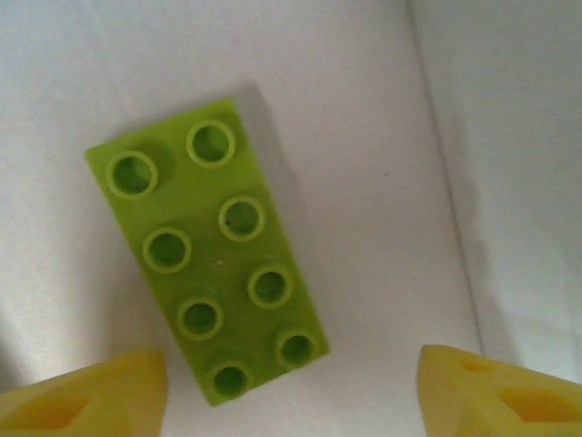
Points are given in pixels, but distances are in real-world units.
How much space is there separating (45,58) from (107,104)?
15 millimetres

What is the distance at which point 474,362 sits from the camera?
0.080m

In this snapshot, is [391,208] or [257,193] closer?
[257,193]

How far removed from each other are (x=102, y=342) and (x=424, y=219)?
3.53 inches

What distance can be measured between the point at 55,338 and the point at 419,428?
4.24 inches

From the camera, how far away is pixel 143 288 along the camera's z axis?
0.319ft

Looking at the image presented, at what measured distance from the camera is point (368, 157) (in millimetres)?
106

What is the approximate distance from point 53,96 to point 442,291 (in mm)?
112

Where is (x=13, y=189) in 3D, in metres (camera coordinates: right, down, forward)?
(-0.060, -0.006, 0.086)

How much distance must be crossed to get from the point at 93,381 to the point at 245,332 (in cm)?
3.2

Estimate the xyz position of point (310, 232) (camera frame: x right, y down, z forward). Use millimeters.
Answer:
(5, 4, 106)

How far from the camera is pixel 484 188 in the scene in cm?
10.2

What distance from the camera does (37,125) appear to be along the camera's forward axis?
3.36 inches

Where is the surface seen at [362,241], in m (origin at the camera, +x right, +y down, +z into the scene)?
(0.019, 0.006, 0.110)

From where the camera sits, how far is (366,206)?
108mm

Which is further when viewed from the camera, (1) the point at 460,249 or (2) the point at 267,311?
(1) the point at 460,249

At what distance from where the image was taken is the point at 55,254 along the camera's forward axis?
91 mm

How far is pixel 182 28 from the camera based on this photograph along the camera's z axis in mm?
89

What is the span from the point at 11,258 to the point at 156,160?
0.041 meters

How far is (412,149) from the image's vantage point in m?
0.109
